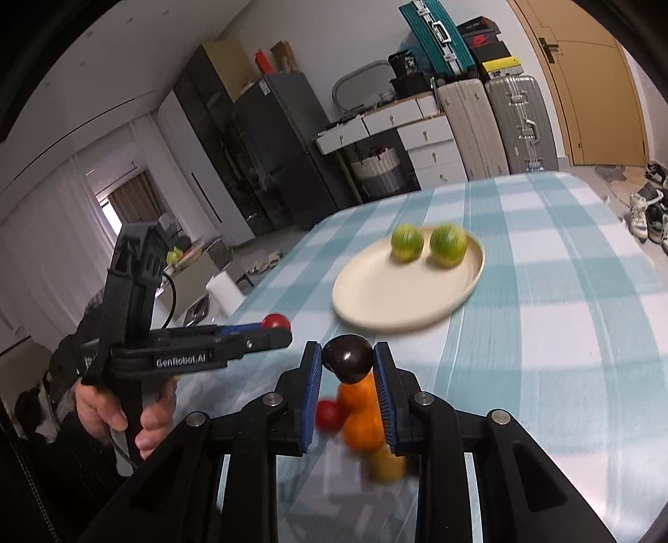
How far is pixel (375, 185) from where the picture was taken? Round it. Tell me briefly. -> The estimated depth of pixel (375, 185) from the camera is 194 cm.
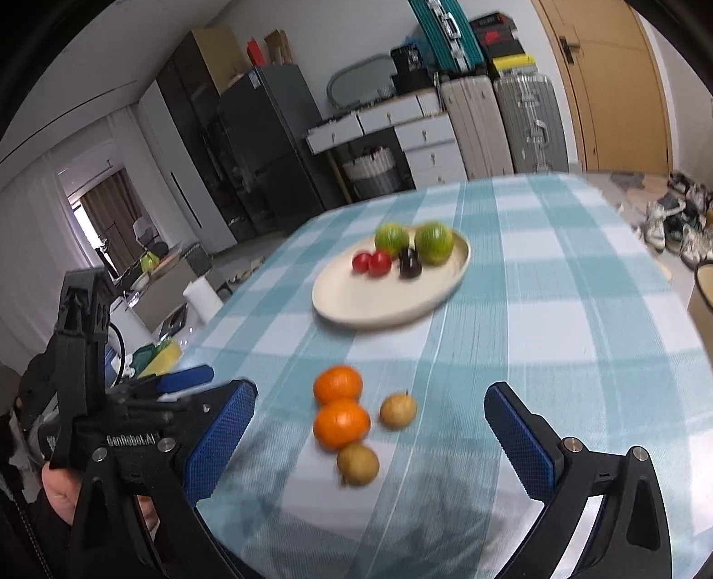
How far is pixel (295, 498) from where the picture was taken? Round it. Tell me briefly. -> The estimated depth of pixel (295, 498) from the camera is 18 cm.
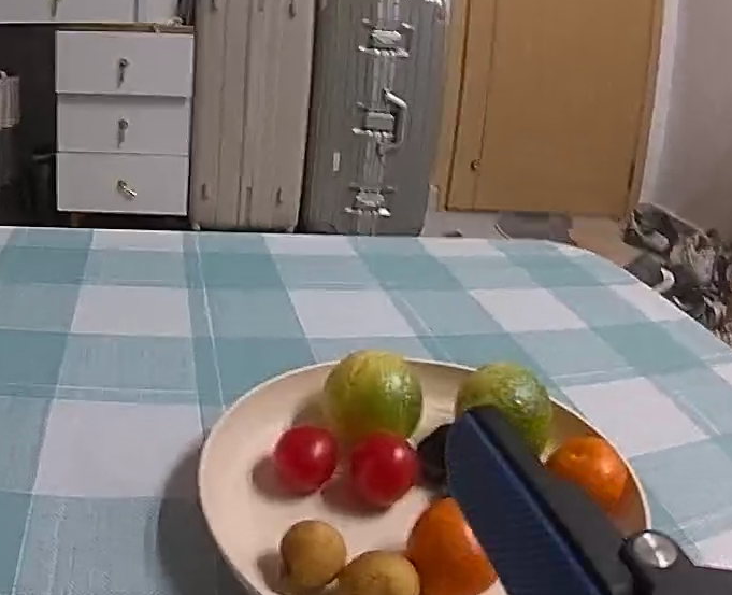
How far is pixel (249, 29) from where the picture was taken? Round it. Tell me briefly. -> The estimated depth of pixel (249, 29) from the camera is 168 cm.
